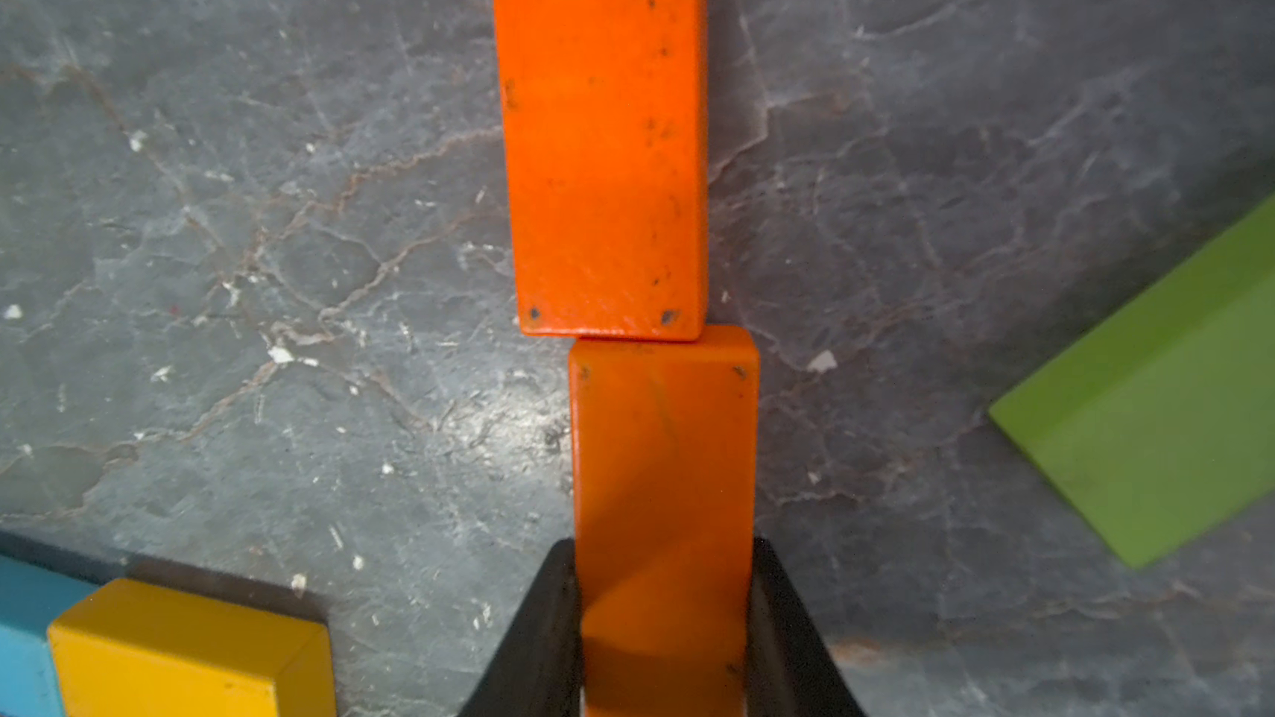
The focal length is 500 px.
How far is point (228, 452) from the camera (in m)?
0.116
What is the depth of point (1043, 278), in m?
0.080
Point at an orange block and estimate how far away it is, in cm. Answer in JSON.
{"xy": [665, 450], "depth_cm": 7.8}
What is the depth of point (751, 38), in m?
0.080
